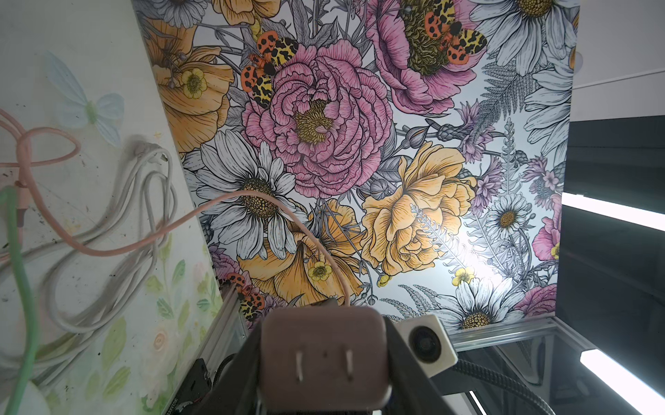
the prongs fingertip range:
0.023 m
